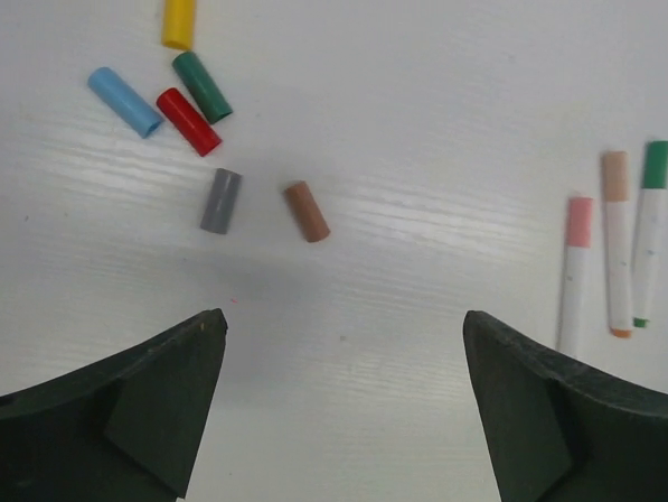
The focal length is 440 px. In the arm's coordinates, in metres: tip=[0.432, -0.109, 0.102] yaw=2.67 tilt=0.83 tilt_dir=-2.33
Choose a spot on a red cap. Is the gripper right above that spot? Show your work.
Red cap: at (175, 107)
Going straight down, the gripper lands at: (302, 285)
Error right in the image ~ -0.057 m
Error up in the image ~ 0.084 m
Image right, in the arm's axes = (cos(yaw), sin(yaw)) = (cos(2.67), sin(2.67)) = (-0.891, 0.454)
Image up, in the arm's axes = (-sin(yaw), cos(yaw)) = (-0.454, -0.891)
Move = error right * image right + error up * image up = -0.057 * (-0.891, 0.454) + 0.084 * (-0.454, -0.891) = (0.013, -0.101) m
Goal = tip + move = (0.432, -0.109) + (0.013, -0.101) = (0.445, -0.210) m
Length of the move = sqrt(0.013**2 + (-0.101)**2) = 0.102 m
Lined up (within 0.02 m)? 0.102 >= 0.02, so no
